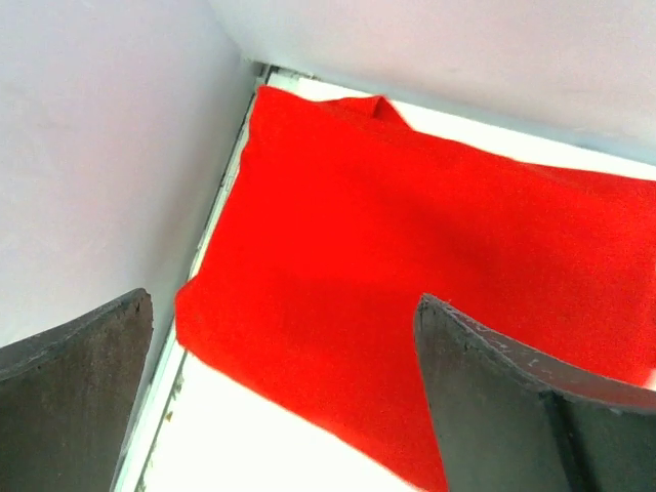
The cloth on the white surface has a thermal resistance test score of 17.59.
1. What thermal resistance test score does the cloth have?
The cloth has a thermal resistance test score of 17.59.
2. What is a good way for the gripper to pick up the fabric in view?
Pinch a raised fold or an edge of the fabric gently and lift it slowly so it doesn't slip or snag.
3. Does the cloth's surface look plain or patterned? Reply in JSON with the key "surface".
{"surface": "plain"}
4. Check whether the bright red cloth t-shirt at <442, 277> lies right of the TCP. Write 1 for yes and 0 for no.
1
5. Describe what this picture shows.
A piece of bright red cloth lies on a white surface in a corner between two pale walls, with two dark gripper fingers reaching in from the bottom of the view.
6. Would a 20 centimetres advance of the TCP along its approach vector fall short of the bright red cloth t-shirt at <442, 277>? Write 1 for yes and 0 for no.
0
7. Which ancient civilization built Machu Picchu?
Machu Picchu was built by the Inca civilization in the 15th century.
